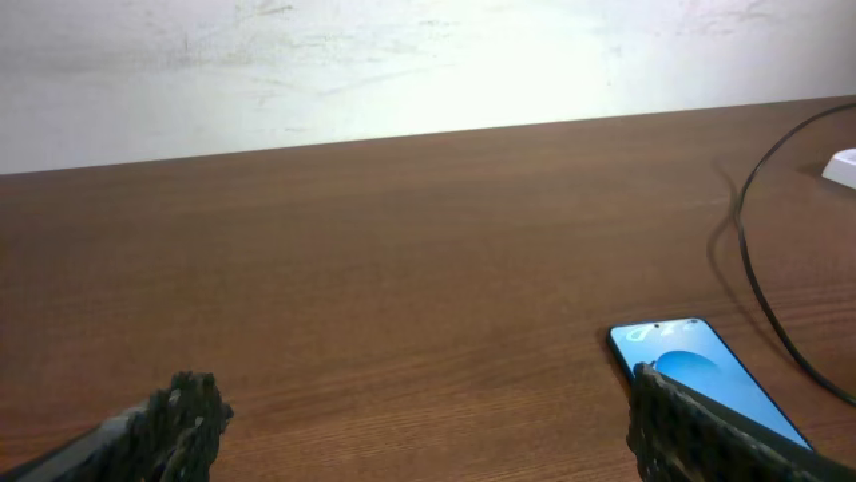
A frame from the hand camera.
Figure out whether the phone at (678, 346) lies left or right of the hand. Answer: Right.
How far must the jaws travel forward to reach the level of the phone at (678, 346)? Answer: Roughly 16.4cm.
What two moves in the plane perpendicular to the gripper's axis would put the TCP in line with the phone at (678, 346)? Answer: 17.2cm right, 12.2cm down.
